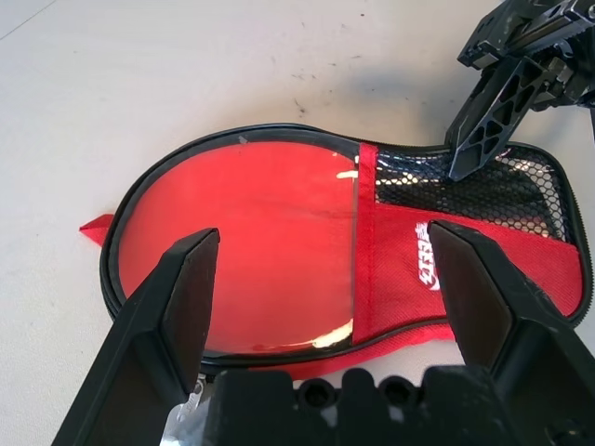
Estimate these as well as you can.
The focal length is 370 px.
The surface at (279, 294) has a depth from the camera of 22.8 cm.
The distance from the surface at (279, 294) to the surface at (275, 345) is 3.1 cm.
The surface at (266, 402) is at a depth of 6.1 cm.
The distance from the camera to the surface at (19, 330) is 22.8 cm.
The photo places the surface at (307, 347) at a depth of 21.1 cm.
